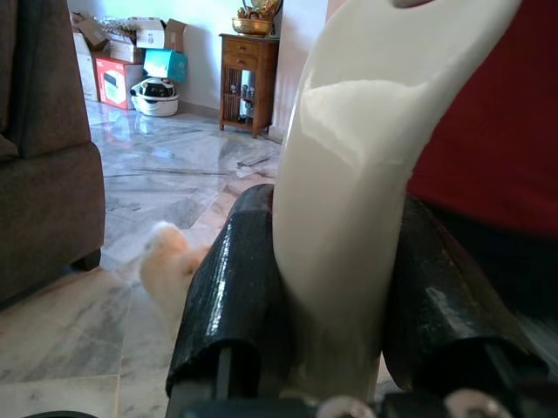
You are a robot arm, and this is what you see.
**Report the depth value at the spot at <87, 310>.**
1048 mm

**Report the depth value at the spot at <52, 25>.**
848 mm

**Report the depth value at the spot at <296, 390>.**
69 mm

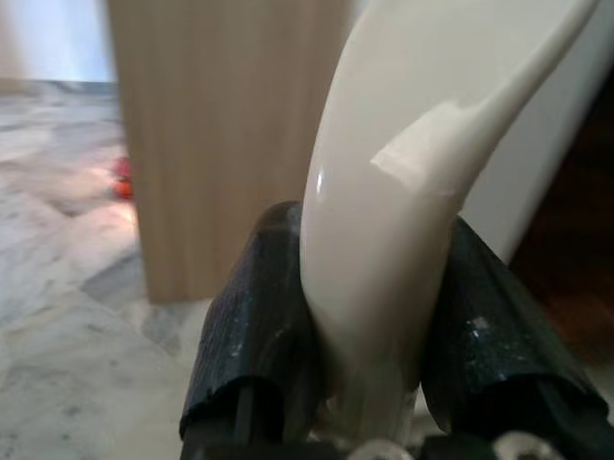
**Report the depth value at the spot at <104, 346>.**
951 mm

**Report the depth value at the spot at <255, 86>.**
822 mm

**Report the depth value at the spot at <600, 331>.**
867 mm

